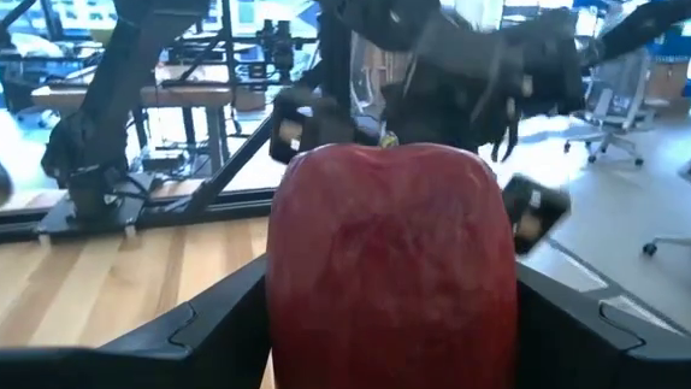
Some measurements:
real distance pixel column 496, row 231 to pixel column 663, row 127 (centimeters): 596.9
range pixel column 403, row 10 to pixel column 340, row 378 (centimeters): 25.5
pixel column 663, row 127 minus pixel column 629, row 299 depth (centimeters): 281.7
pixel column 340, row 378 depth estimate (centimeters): 7.1
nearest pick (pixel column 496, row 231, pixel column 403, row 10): pixel column 496, row 231
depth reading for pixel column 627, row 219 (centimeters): 250.8
